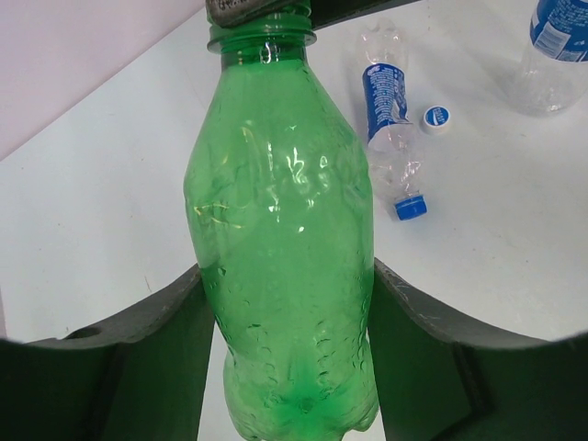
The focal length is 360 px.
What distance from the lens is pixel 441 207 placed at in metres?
0.39

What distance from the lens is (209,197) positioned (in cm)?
10.1

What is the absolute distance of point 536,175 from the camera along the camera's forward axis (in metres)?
0.37

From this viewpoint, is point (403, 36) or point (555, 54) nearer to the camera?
point (555, 54)

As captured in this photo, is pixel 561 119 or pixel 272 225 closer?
pixel 272 225

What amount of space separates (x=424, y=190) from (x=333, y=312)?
0.32 meters

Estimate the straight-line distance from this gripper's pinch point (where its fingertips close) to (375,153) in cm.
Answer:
29.2

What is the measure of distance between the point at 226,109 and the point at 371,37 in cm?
41.7

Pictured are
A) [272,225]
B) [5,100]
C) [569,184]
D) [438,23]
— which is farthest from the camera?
[5,100]

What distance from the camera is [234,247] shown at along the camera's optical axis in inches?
4.03

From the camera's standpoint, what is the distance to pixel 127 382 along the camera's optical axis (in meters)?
0.07

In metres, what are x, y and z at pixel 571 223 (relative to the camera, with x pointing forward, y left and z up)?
(0.345, -0.267, 0.000)

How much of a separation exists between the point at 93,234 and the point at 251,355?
0.51 metres

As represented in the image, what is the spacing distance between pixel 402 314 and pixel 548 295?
0.32 meters

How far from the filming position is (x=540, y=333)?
32.8cm

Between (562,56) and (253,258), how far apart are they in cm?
33.9

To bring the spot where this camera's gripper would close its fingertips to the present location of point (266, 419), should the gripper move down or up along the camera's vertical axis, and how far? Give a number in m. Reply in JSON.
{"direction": "down", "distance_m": 0.054}

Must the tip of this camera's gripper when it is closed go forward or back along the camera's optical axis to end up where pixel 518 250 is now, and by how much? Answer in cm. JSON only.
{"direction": "forward", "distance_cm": 20.4}

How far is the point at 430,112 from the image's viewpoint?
1.340 feet

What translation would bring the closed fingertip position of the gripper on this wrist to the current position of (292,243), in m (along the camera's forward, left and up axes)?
(-0.050, -0.001, 0.012)

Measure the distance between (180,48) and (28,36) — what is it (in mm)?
214

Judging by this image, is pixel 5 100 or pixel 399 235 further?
pixel 5 100

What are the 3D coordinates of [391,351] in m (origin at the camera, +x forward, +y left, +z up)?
(0.105, -0.028, -0.038)

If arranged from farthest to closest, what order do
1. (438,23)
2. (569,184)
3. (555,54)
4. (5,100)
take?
1. (5,100)
2. (438,23)
3. (569,184)
4. (555,54)

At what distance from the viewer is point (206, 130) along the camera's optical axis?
0.10m

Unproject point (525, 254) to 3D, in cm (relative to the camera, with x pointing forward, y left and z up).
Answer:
(35.0, -22.5, -3.1)

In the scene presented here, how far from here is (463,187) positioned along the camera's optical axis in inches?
15.22
